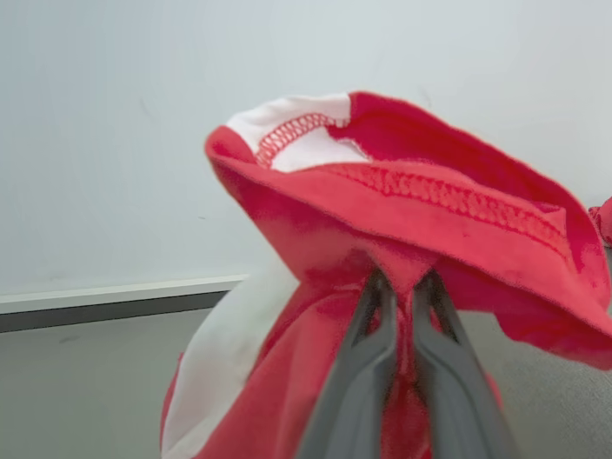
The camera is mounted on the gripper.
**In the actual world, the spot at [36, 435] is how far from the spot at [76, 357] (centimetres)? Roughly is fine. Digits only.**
13

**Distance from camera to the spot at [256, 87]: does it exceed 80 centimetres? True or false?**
false

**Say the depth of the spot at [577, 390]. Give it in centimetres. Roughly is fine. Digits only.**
41

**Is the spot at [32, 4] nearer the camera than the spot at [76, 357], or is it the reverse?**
spot at [32, 4]

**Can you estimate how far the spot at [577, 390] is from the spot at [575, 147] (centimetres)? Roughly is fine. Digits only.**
70

